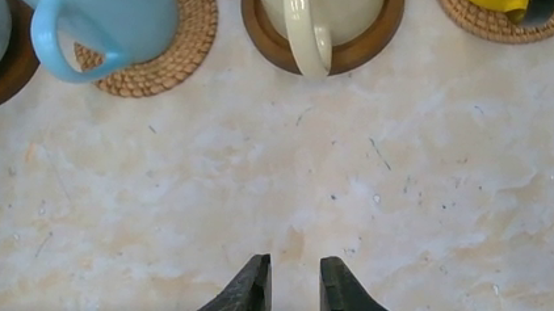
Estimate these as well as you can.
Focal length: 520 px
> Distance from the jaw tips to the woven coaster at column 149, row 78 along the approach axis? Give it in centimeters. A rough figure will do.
21 cm.
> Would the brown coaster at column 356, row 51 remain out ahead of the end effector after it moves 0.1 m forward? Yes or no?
Yes.
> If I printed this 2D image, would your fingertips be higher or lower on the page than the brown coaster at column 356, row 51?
Lower.
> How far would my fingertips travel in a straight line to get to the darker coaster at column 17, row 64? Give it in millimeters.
317 mm.
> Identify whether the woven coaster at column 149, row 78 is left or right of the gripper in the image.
Left.
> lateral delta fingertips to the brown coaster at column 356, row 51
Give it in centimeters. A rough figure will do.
3 cm right.
